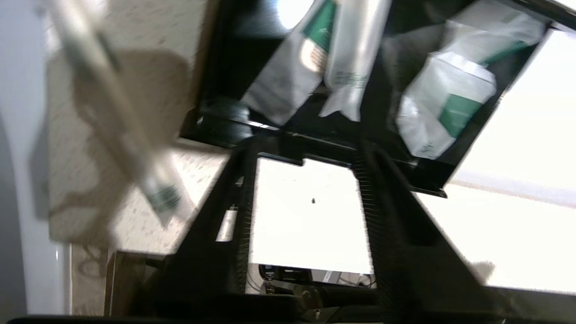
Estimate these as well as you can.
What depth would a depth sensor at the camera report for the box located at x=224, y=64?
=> 22 cm
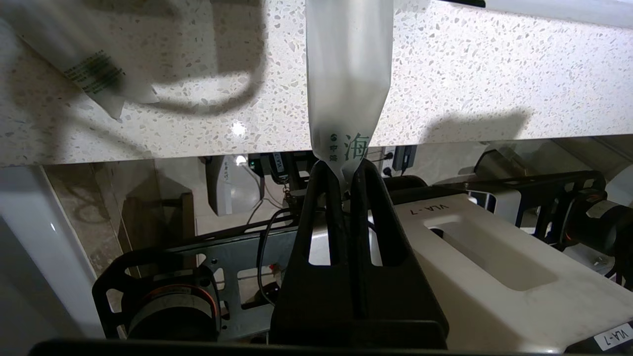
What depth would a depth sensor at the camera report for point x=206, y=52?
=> 21 cm
